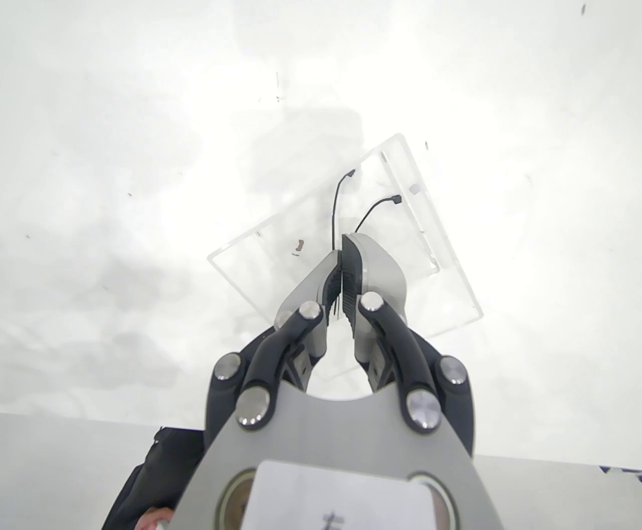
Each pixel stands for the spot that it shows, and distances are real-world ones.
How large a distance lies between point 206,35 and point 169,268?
130mm

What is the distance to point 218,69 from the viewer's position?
0.342 feet

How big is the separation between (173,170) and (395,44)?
0.420ft

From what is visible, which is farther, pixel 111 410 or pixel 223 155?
pixel 111 410

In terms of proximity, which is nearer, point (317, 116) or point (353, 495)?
point (353, 495)

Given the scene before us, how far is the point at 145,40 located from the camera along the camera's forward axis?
0.101 metres

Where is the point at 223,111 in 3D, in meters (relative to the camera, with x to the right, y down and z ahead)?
(-0.058, -0.068, 0.111)

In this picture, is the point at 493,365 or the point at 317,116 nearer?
the point at 317,116

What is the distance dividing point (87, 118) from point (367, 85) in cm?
14.2

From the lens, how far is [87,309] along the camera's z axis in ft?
0.534

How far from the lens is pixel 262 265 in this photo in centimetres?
14.6

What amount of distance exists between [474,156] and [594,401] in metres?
0.250

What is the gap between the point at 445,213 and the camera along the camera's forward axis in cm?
13.0

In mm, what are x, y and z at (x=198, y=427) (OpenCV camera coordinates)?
(-140, 177, 221)

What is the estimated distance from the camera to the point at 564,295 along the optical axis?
151 mm

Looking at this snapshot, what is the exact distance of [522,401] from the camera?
0.196m

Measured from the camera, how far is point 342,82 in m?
0.105
